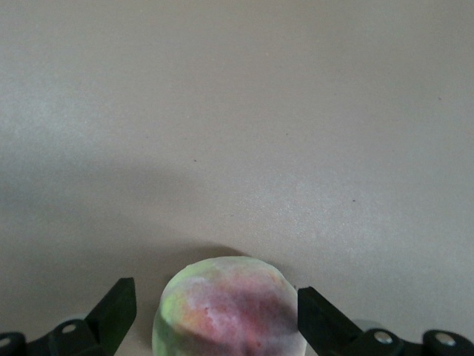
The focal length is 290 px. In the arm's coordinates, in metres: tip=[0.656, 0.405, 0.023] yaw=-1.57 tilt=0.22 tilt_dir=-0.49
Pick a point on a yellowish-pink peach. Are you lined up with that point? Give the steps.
Yellowish-pink peach: at (226, 307)
Spot straight below the gripper: (220, 283)
Error right in the picture ≈ 0.002 m
Error up in the picture ≈ -0.004 m
Picture right, in the arm's axes = (cos(yaw), sin(yaw)) = (cos(-1.57), sin(-1.57)) = (0.001, -1.000)
Picture up, in the arm's axes = (-sin(yaw), cos(yaw)) = (1.000, 0.001)
Move = error right · picture right + error up · picture up = 0.002 · (0.001, -1.000) + (-0.004) · (1.000, 0.001) = (-0.004, -0.002) m
Target = tip + move = (0.656, 0.405) + (-0.004, -0.002) = (0.652, 0.403) m
Length of the move = √((-0.004)² + (-0.002)²) = 0.004 m
Lined up (within 0.02 m)? 0.004 < 0.02, so yes
